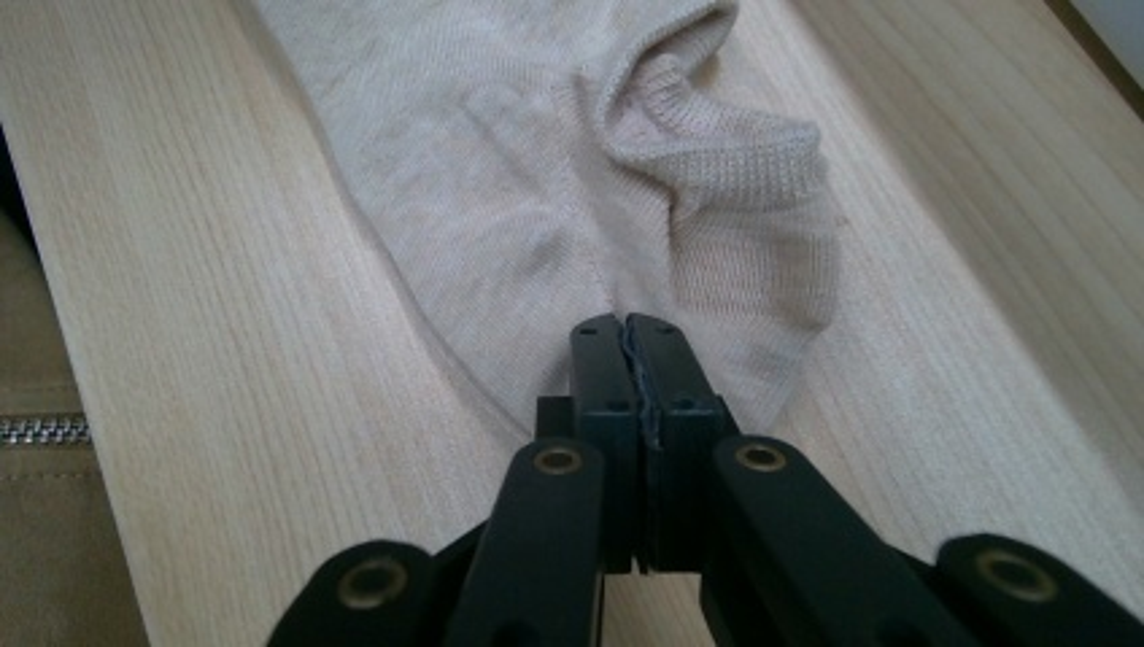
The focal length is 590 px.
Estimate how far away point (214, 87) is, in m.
0.137
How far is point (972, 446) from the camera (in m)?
0.107
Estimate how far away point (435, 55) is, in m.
0.131
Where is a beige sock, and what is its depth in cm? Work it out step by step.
Location: (573, 195)
Edge pixels: (365, 215), (832, 215)
Span in the image = 832 − 365 = 467 px
Actual span ≈ 9.3 cm
Distance = focal length × actual span ÷ span in the image = 590 × 9.3 ÷ 467 = 11.7 cm
